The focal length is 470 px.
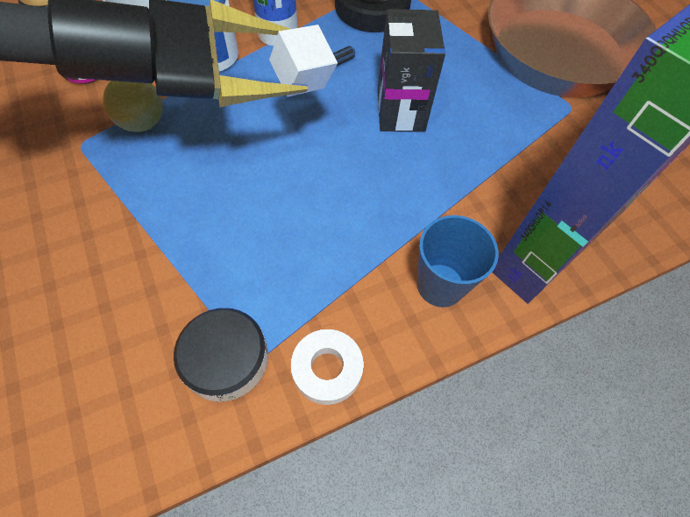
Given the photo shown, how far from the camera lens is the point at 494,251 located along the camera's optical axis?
0.451 meters

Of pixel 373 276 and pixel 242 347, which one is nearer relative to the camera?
pixel 242 347

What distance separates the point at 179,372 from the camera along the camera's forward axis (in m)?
0.431

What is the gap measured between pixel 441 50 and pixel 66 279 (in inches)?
18.83

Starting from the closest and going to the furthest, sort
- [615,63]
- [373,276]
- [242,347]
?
[242,347] < [373,276] < [615,63]

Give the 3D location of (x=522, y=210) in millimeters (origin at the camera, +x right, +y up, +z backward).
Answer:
(215, 58, -573)

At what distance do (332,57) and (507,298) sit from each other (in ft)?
1.026

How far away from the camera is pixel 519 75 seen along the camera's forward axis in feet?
2.184

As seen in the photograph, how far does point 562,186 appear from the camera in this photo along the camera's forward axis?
0.381m

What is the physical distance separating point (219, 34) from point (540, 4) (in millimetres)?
500

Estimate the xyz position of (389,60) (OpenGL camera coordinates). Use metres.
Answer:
(0.050, 0.219, -0.524)

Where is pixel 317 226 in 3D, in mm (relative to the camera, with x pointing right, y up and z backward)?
(-32, 37, -549)

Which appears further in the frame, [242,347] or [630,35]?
[630,35]

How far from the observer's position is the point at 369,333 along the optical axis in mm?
493

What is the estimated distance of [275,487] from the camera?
45.77 inches

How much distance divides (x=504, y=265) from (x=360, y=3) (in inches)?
17.66

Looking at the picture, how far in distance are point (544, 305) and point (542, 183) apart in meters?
0.168

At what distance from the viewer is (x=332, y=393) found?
1.455 feet

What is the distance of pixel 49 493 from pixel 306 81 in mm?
449

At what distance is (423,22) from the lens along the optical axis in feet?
1.775

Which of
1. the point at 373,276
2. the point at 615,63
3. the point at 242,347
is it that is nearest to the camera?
the point at 242,347

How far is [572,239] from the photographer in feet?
1.334
